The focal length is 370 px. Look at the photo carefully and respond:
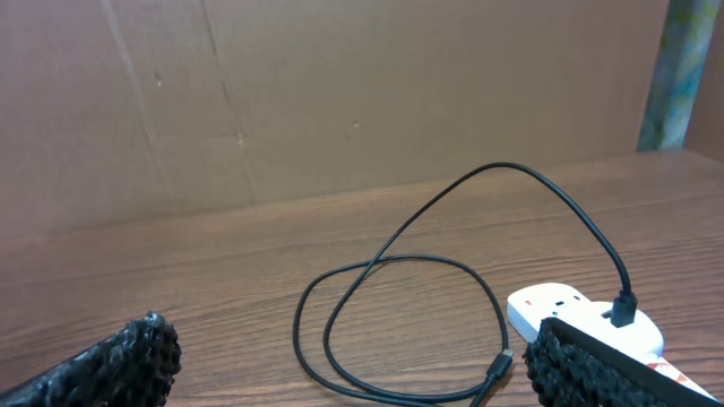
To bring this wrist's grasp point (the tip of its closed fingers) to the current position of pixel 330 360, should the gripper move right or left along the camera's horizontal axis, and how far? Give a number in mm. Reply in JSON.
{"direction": "left", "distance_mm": 23}

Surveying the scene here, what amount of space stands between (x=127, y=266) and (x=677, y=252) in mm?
672

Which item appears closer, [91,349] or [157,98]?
[91,349]

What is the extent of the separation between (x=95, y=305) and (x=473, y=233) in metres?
0.470

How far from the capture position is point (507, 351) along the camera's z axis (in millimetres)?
287

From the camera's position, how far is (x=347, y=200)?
60.2 centimetres

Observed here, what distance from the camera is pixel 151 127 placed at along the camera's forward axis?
58.7 cm

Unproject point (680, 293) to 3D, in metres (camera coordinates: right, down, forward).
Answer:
(0.293, 0.084, 0.331)

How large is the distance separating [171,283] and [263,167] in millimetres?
239

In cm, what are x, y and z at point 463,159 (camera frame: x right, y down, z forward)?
(17.8, -7.1, 62.5)

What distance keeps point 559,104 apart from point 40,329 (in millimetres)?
770

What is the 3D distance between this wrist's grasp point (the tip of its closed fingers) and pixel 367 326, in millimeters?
268

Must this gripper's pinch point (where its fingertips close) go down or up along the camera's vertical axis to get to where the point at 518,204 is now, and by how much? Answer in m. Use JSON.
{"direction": "up", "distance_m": 0.031}

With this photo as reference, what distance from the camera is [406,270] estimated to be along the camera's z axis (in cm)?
41.7

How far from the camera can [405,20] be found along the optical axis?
0.535m

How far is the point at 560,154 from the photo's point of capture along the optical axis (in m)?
0.626

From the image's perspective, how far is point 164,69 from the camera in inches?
21.80

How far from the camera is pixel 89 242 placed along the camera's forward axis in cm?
59.6

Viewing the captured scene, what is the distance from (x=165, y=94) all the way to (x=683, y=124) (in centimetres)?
85.2

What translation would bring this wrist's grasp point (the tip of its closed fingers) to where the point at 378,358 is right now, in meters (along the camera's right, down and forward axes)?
(0.017, 0.099, 0.217)

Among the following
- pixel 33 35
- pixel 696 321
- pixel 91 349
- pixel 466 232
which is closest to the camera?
pixel 91 349

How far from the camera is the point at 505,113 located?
23.41 inches

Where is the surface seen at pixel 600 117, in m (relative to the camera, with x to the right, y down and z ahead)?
(0.399, -0.140, 0.602)

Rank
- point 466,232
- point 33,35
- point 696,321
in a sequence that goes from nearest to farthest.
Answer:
point 696,321 → point 466,232 → point 33,35

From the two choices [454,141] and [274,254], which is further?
[454,141]

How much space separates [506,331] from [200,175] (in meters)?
0.525

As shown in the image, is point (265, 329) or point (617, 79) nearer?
point (265, 329)
